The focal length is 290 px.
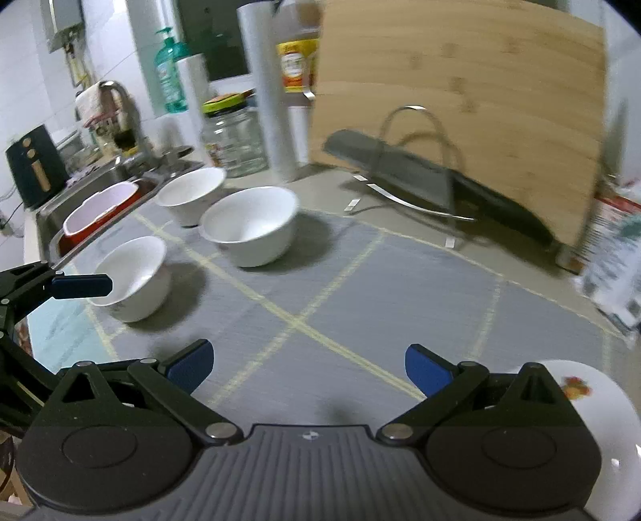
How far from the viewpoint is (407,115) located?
289 millimetres

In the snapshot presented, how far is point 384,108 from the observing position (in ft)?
0.990

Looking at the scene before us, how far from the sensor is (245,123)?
47.3cm

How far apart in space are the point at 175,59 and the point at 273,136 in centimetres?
53.7

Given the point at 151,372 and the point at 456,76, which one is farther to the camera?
the point at 456,76

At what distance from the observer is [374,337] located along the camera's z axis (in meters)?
0.248

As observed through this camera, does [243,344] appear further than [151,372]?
Yes

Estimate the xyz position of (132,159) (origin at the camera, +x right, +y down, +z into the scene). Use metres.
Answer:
(-0.467, -0.299, 0.647)

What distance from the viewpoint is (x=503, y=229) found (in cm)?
32.5

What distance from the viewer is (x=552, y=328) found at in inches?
8.38

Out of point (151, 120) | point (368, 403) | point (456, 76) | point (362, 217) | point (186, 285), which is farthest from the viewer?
point (151, 120)

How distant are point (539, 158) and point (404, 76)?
171 mm

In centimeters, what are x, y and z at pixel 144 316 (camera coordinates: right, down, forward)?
(-17.3, 4.5, 27.8)

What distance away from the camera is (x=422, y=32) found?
233mm

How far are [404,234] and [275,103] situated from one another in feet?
0.872

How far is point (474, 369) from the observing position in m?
0.082

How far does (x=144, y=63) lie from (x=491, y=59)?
913mm

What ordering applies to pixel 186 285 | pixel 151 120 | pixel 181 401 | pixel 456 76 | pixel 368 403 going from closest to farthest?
pixel 181 401 < pixel 368 403 < pixel 456 76 < pixel 186 285 < pixel 151 120

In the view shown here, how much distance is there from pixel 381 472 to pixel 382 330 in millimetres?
214

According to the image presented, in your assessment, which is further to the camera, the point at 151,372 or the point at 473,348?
the point at 473,348

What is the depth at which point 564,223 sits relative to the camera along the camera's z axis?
216mm

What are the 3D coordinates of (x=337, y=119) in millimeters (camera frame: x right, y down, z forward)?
(35, -196, 345)

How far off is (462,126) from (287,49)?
323mm
